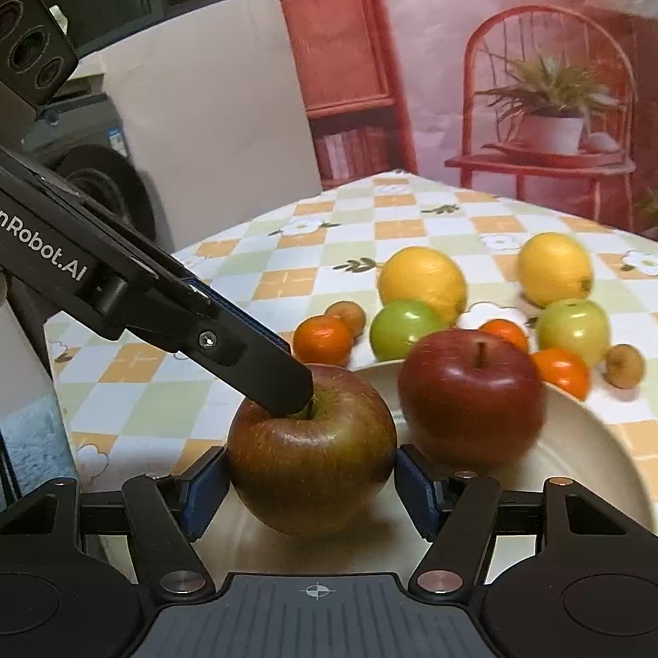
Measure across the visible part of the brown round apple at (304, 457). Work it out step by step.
Actual size ≈ 5.5 cm
Edge pixels: (238, 494), (389, 412)
Size in the image = sqrt((389 - 238)^2 + (494 - 412)^2) = 172 px
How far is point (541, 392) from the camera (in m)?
0.16
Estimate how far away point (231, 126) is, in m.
1.16
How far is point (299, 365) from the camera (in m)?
0.13
